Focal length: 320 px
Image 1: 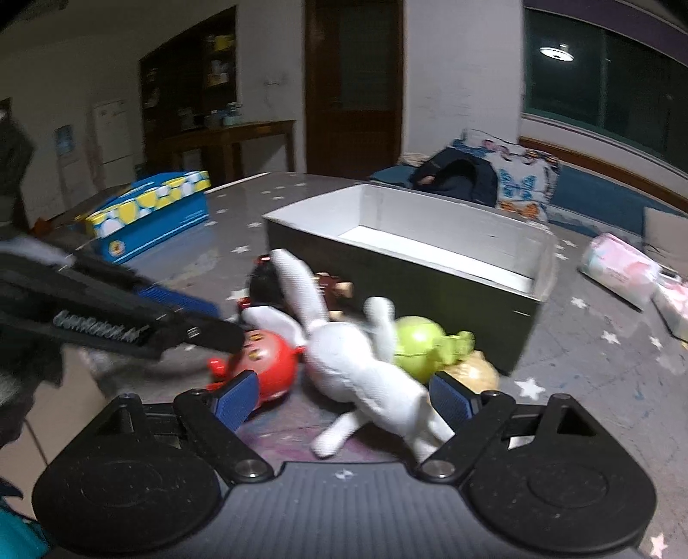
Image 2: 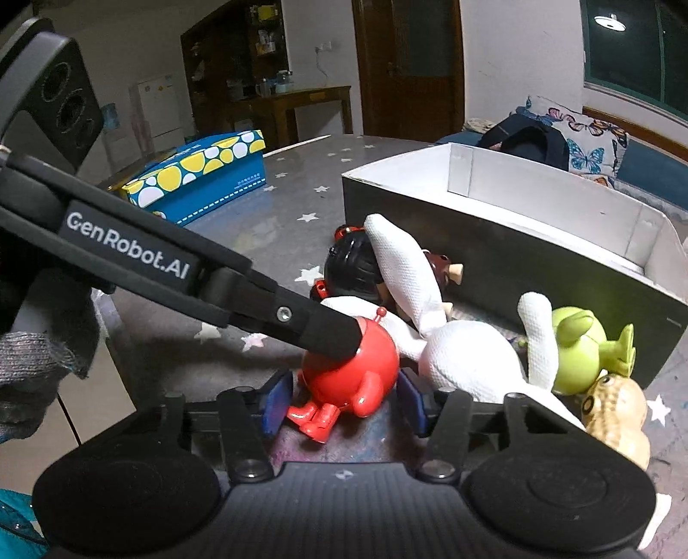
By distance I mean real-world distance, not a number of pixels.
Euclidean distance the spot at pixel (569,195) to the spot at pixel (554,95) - 178.9 centimetres
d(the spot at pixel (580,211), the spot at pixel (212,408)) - 36.9 centimetres
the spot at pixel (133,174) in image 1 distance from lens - 335.5 centimetres
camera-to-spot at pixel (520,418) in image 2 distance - 7.2 centimetres
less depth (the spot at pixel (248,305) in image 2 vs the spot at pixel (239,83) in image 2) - the spot at pixel (248,305) in image 2
